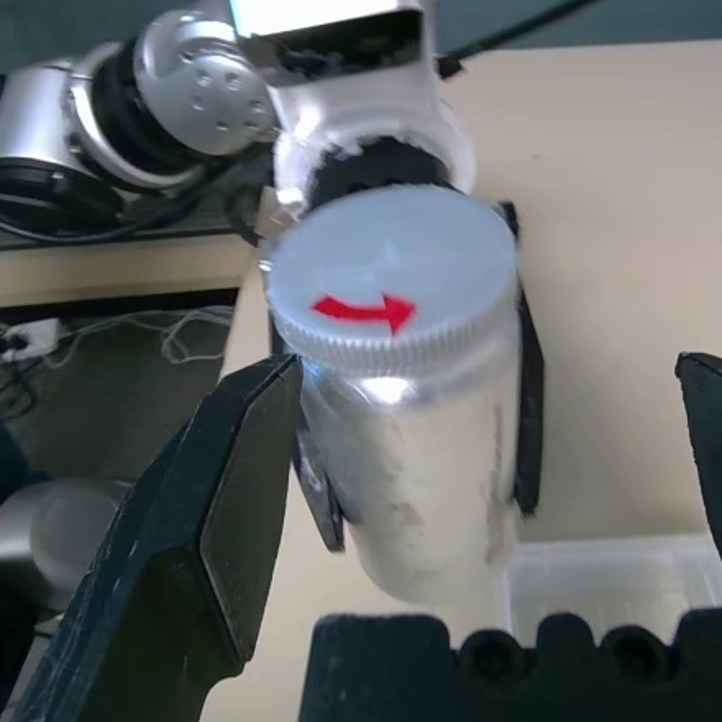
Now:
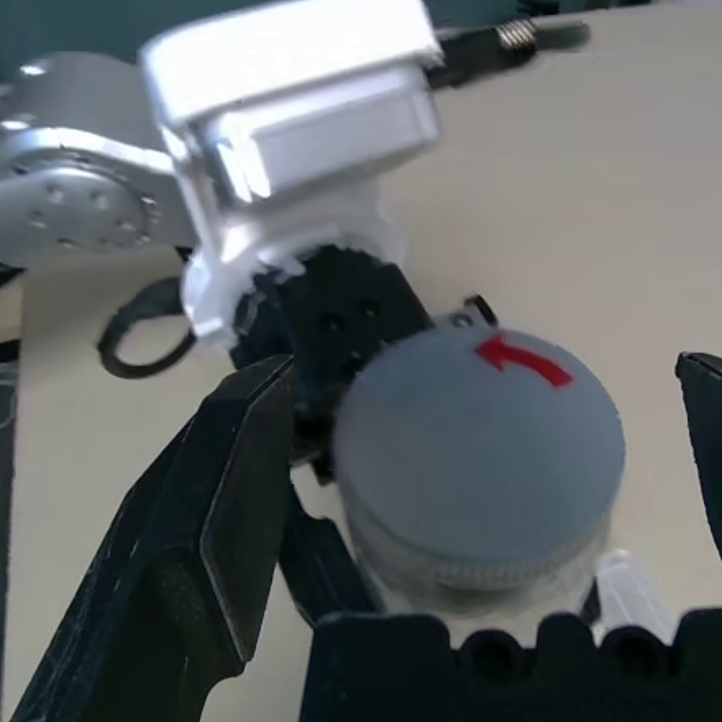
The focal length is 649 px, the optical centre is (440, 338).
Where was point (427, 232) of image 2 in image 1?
[585, 221]
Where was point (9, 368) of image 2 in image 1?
[229, 310]
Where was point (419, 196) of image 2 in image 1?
[586, 189]
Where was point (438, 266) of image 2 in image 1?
[588, 253]
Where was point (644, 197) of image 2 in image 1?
out of view
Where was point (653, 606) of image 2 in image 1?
[709, 587]
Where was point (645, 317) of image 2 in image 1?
out of view
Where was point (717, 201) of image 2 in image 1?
out of view
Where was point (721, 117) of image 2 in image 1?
out of view
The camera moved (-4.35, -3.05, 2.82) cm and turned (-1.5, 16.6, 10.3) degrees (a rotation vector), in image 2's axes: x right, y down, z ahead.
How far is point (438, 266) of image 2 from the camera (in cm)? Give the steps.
In image 1: (588, 253)
Lens distortion: small
Without the rotation = (588, 253) rotated by (1.5, -16.6, -10.3) degrees = (380, 230)
Disparity in x = 380 - 438 = -58 px
Pixels from centre = 380 - 440 = -60 px
Depth = (focal length × move right - pixels from centre × move ahead) / disparity = (649 × (-4.35) - (-60) × 2.82) / (-58) = (-2823.15 - (-169.2)) / (-58) = -2653.95 / (-58) = 45.8 cm
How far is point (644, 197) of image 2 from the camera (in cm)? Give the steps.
In image 1: out of view, so can't triangulate
Estimated depth ≈ 52.7 cm
